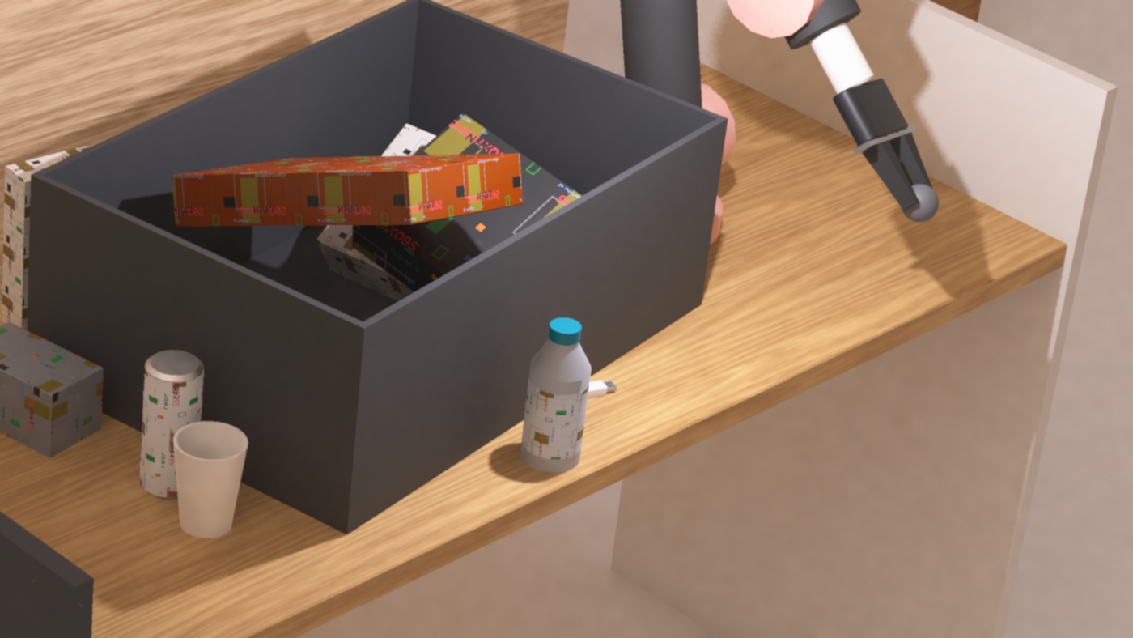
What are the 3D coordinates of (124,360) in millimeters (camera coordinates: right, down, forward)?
(-418, 39, 3070)

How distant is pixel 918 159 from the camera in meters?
3.395

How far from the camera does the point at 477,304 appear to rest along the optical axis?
118.98 inches

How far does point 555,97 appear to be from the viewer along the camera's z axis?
11.236 ft

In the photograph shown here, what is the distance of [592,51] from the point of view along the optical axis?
18.853 ft

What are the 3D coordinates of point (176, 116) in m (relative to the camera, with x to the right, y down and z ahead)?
(-0.384, -0.199, 3.198)

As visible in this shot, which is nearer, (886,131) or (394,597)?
(886,131)

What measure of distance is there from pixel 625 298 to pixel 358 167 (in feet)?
1.089

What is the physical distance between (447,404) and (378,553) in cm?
17.1

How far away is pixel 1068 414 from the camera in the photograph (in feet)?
15.820

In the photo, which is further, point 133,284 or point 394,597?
point 394,597

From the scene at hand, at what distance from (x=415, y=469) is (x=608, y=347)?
1.052 feet

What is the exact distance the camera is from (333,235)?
3.352 meters

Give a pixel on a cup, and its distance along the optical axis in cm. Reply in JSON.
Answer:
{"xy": [208, 476], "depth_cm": 290.7}

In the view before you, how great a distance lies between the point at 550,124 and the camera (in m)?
3.442

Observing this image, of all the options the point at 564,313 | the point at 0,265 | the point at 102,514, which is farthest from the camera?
the point at 0,265

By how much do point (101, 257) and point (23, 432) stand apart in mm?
180

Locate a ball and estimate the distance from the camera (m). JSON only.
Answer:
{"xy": [923, 205], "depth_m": 3.351}

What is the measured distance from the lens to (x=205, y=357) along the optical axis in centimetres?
300.3
